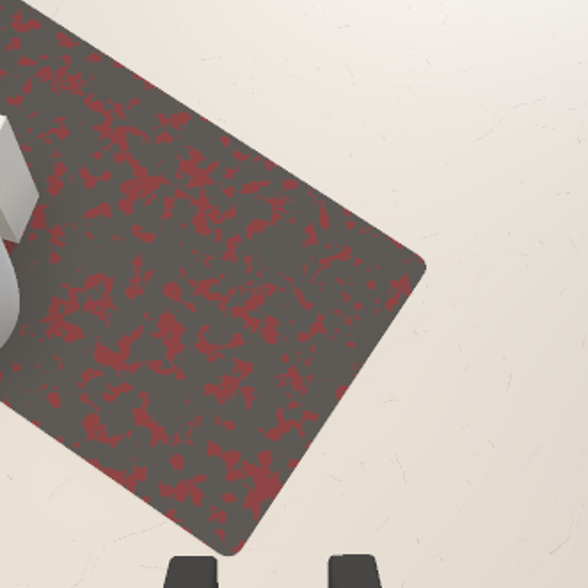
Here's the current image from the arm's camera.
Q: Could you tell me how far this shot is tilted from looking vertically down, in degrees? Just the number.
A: 23
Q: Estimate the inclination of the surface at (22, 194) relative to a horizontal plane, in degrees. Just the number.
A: 90
